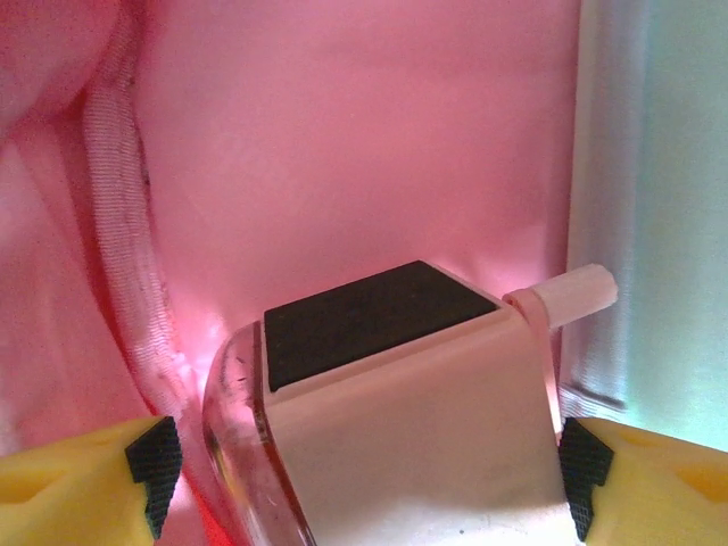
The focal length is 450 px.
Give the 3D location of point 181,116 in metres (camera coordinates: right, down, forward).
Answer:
(-0.055, -0.048, 0.136)

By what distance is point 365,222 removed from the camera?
0.150 m

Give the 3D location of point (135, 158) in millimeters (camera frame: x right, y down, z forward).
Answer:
(-66, -34, 131)

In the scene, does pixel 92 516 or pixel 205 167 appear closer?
pixel 92 516

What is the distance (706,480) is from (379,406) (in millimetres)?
53

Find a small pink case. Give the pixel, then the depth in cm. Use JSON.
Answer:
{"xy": [398, 387], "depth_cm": 8.3}

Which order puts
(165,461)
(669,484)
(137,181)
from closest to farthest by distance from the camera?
(669,484), (165,461), (137,181)

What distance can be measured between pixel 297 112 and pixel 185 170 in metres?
0.039

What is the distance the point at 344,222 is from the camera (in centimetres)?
15.0

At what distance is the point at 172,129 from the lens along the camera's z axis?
135 millimetres

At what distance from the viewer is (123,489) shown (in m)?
0.074

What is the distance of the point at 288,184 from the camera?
0.478 feet

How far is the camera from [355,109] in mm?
143

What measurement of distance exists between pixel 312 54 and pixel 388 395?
0.108 meters

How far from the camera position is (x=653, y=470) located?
0.222 ft

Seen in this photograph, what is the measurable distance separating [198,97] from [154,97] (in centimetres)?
1.3

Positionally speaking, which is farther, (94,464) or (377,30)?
(377,30)

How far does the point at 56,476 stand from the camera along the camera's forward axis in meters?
0.069
